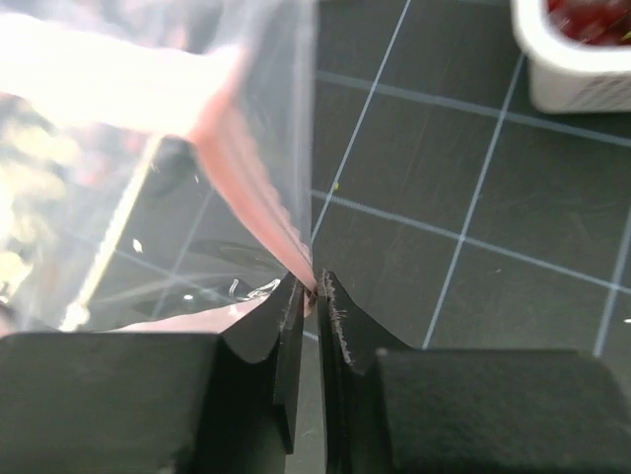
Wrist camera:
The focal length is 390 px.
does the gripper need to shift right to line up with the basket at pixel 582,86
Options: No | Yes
Yes
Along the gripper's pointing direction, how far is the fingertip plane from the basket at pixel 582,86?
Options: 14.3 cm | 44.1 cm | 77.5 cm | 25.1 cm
14.3 cm
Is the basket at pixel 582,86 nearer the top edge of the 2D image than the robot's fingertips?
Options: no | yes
yes
